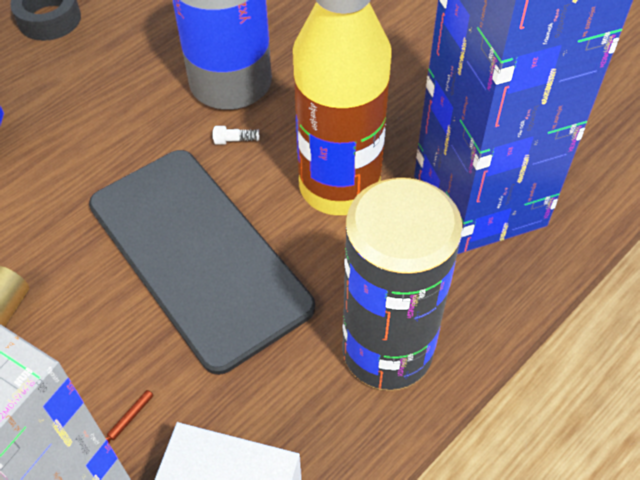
Operator: Width of the can greater than 0.1 metres? (Y/N)
Robot: N
Operator: Width of the phone greater than 0.2 metres? (Y/N)
Robot: N
Operator: What distance is there between the roll of tape near column 48, row 21 and the phone near column 202, row 261? Answer in m.
Robot: 0.251 metres
